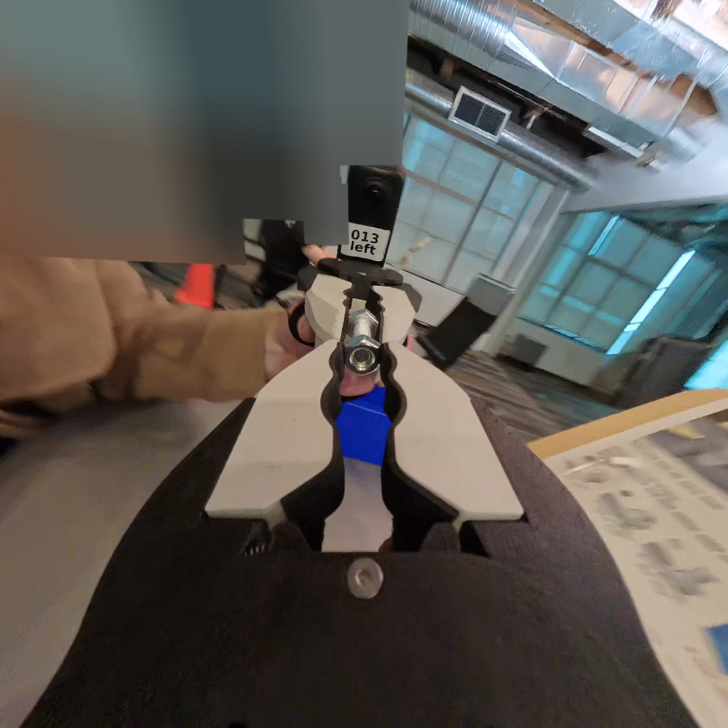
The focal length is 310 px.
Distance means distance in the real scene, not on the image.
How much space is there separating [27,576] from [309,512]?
1.020 ft

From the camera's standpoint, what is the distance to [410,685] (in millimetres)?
40

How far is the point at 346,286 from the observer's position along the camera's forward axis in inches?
8.40

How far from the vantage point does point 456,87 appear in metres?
3.960

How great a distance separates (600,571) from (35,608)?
1.131ft

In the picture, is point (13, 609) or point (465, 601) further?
point (13, 609)

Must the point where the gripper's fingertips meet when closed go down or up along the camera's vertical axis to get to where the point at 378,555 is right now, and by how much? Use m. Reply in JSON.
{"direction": "down", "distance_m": 0.041}

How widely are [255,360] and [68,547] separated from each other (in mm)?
213

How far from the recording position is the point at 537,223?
192.53 inches

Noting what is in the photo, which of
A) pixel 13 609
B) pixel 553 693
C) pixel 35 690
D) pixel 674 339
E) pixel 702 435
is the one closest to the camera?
pixel 553 693

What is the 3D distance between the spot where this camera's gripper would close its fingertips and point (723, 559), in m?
0.258

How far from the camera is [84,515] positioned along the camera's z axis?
0.906 ft

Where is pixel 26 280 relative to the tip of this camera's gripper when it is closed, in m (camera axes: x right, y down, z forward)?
(-0.256, -0.056, 0.087)

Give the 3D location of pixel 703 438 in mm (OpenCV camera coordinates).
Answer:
(281, 62, 252)

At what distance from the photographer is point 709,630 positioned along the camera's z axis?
16.6 centimetres

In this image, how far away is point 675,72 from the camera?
84.87 inches

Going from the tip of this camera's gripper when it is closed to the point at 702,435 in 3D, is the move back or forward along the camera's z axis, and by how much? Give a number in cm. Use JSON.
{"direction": "forward", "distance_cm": 11.0}

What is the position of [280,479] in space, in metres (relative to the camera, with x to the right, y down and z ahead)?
(-0.019, 0.026, 0.070)

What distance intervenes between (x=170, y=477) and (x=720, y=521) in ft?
1.054

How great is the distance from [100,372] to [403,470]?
0.336 m

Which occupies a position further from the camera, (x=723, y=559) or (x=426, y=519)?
(x=723, y=559)

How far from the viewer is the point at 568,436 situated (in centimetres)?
31.0

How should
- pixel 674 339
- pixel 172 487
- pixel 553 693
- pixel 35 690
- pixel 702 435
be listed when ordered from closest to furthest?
pixel 553 693 → pixel 172 487 → pixel 35 690 → pixel 702 435 → pixel 674 339

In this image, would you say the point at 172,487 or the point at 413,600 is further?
the point at 172,487

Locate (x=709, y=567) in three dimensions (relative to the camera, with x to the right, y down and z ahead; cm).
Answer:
(21.2, 12.5, 18.7)

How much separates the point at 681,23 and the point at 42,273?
329.9cm

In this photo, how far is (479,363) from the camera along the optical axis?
469.6 centimetres
